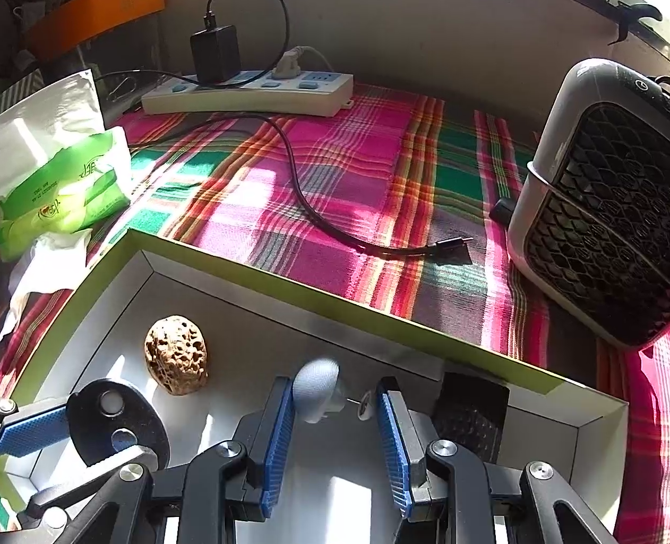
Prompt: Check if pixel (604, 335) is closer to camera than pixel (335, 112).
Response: yes

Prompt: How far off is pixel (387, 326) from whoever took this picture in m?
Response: In camera coordinates, pixel (387, 326) has a depth of 0.113 metres.

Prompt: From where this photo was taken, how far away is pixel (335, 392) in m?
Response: Along the camera's viewing axis, pixel (335, 392) is 0.102 metres out.

